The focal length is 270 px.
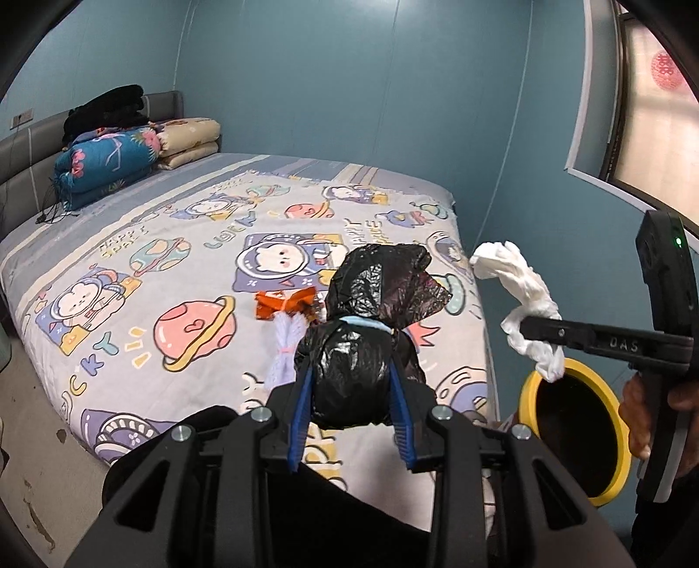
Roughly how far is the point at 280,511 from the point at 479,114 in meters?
1.91

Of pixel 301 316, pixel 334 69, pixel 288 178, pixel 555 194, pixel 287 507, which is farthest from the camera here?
pixel 334 69

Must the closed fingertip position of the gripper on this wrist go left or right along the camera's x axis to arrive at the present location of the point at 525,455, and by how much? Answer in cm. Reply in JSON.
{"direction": "right", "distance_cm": 5.1}

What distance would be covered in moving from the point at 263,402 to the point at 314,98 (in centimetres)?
183.9

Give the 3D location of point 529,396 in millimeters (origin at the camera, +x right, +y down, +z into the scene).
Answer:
(243, 134, 287)

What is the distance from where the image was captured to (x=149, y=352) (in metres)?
0.33

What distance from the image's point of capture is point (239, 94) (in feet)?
4.82

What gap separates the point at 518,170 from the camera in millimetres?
1147

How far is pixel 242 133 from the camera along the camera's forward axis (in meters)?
1.66

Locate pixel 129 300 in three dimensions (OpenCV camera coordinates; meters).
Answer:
(-0.448, 0.007, 0.411)

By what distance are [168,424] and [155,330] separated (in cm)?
19.0

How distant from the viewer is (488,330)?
1216 millimetres

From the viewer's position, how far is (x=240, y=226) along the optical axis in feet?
2.31

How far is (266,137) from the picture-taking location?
1653 millimetres

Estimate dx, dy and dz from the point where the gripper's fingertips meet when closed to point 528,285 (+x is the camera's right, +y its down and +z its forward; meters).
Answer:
(0.139, -0.044, 0.045)

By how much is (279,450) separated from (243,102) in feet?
7.29

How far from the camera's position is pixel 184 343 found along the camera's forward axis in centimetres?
36.3

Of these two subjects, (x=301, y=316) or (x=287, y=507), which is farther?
(x=301, y=316)

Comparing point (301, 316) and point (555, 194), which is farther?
point (555, 194)

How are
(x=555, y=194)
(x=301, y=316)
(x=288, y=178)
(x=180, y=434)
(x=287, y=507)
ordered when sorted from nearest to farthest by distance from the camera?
(x=180, y=434), (x=287, y=507), (x=301, y=316), (x=555, y=194), (x=288, y=178)

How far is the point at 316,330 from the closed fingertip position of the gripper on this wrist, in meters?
0.02

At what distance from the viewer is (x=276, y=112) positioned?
5.024ft

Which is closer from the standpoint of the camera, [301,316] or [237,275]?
[301,316]

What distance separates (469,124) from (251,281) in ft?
5.27

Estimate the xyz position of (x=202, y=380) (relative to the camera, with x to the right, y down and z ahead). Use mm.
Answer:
(-204, 116, 320)

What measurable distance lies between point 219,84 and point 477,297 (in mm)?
2301

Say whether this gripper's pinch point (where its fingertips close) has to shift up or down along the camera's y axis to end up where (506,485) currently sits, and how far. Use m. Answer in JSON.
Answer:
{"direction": "down", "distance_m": 0.022}
